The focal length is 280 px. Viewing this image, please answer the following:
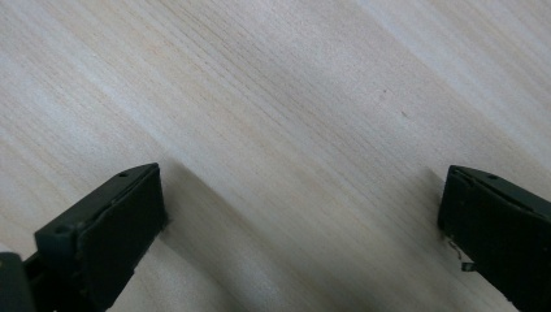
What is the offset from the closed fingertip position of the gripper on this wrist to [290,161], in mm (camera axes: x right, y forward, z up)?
(-3, -8, 6)

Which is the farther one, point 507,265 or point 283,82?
point 283,82

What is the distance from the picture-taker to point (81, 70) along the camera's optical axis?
4.14 inches

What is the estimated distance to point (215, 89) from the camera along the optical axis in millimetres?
104

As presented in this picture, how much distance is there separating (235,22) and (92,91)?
2.34 inches

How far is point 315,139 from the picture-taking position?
0.104m

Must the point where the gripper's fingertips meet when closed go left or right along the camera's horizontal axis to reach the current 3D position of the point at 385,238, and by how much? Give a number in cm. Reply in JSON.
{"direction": "right", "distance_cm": 3.2}

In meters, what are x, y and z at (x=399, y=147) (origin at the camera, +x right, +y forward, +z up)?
(0.046, 0.103, 0.003)

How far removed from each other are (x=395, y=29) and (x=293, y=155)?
6.0 centimetres

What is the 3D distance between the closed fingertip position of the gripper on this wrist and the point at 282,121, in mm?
24

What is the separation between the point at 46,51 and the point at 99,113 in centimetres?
3.1

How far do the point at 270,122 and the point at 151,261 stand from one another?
0.069 metres

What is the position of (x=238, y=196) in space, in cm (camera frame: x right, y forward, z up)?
(-1.3, 10.4, -1.5)

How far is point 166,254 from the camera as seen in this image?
4.14 inches

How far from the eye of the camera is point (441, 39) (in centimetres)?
10.3

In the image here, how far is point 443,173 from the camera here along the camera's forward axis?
0.338 feet

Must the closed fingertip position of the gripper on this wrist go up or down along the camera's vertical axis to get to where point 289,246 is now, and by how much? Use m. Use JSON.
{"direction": "down", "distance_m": 0.025}

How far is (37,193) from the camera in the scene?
0.347 feet

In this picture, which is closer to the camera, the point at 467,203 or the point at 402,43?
the point at 467,203

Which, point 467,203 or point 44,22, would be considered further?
point 44,22

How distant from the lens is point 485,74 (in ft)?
0.336

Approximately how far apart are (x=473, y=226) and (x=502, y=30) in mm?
76

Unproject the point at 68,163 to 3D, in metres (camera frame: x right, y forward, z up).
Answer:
(-0.078, 0.105, -0.002)

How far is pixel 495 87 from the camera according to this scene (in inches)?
4.02

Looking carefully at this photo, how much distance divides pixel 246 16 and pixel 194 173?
2.42 inches
